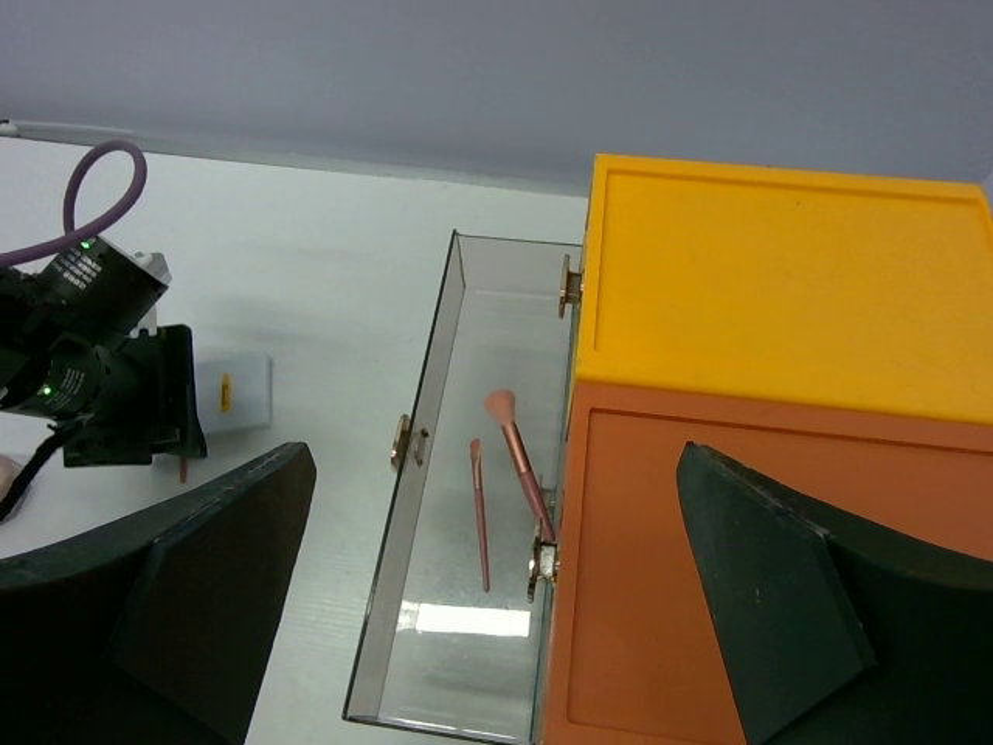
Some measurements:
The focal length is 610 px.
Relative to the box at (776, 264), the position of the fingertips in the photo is lower.
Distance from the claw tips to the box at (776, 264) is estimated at 0.256 m.
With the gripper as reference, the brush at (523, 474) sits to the right.
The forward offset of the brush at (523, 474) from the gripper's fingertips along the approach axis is 0.144 m.
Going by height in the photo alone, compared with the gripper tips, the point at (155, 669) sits lower.
